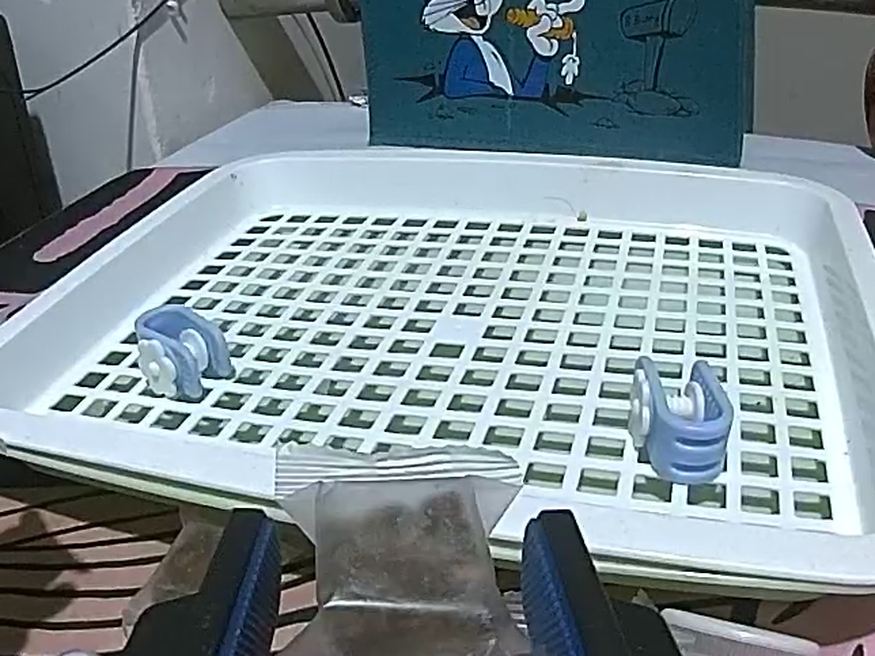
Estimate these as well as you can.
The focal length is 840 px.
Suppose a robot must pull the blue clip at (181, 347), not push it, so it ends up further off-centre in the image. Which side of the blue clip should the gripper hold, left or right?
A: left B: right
A
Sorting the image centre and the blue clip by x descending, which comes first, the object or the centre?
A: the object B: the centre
B
